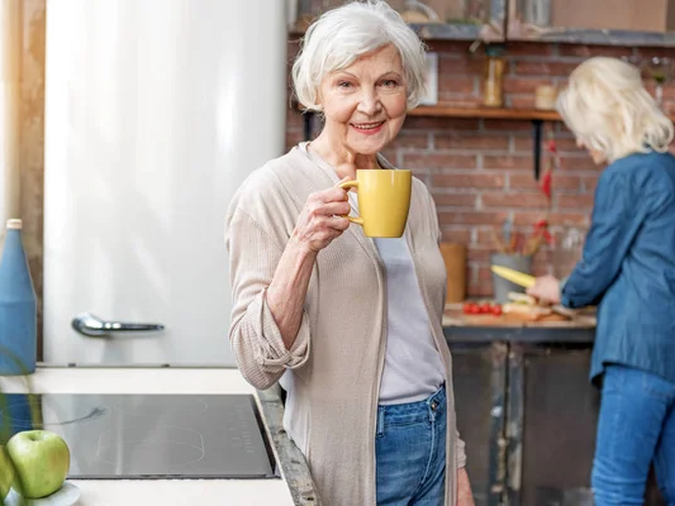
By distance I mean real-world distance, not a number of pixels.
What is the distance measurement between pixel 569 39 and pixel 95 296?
5.90 feet

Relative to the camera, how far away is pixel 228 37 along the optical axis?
2.44 meters

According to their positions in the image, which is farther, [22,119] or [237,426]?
[22,119]

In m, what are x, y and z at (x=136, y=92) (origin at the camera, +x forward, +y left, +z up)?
(2.41, 0.47, 0.37)

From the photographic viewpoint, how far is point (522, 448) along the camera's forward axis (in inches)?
126

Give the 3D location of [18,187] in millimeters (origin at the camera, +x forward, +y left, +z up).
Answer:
(2949, 902, 184)

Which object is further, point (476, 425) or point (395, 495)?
point (476, 425)

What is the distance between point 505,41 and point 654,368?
1.33 meters

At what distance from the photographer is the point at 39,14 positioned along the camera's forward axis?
3.06m

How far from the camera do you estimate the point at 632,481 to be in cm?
286

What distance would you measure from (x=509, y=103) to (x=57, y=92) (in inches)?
70.7

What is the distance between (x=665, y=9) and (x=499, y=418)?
145cm

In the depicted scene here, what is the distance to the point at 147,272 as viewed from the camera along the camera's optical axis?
2445 mm

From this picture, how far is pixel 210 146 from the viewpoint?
2.43 meters

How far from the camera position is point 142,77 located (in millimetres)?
2414

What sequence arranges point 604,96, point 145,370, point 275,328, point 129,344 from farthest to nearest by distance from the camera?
1. point 604,96
2. point 129,344
3. point 145,370
4. point 275,328

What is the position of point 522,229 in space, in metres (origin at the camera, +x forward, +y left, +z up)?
(3.74, -0.66, 0.08)

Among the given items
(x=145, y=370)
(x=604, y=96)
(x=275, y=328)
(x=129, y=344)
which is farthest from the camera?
(x=604, y=96)

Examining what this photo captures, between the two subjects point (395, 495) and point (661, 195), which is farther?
point (661, 195)

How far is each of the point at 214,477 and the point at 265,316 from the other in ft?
0.71

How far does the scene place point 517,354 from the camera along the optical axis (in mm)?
3171

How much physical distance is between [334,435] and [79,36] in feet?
4.37

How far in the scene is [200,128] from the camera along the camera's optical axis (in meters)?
2.43
